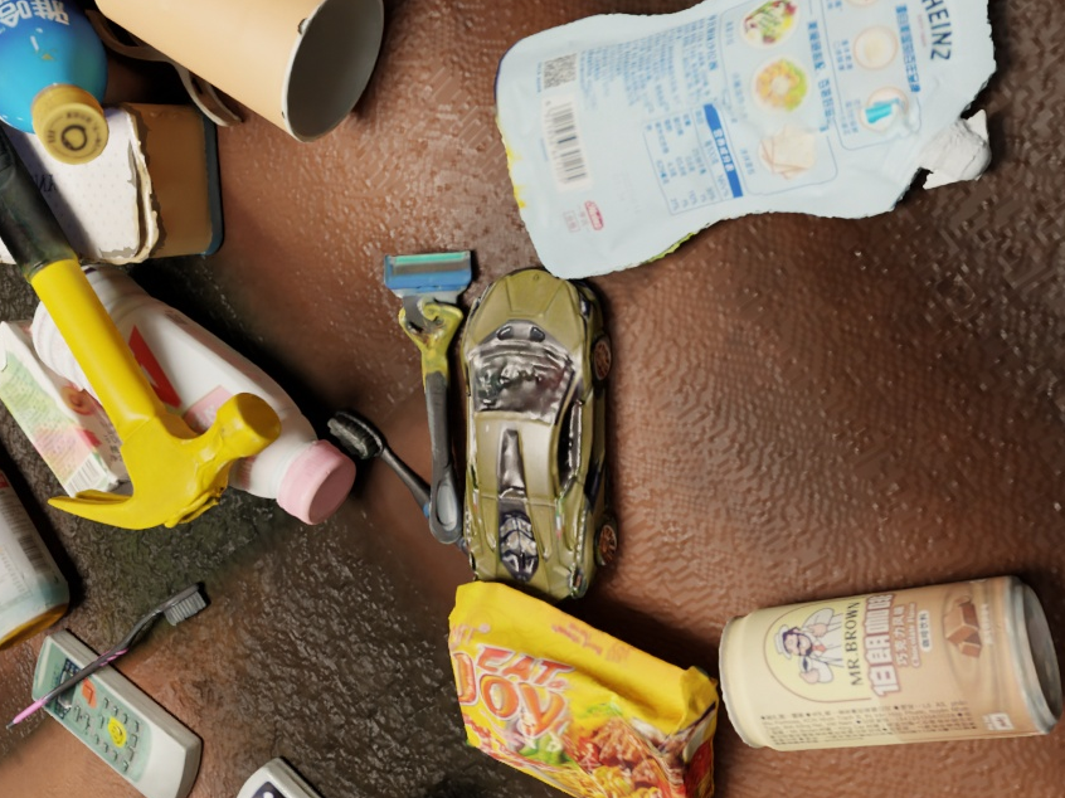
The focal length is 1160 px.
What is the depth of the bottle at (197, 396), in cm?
62.0
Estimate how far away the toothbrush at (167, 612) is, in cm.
72.4
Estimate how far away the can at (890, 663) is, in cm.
45.6
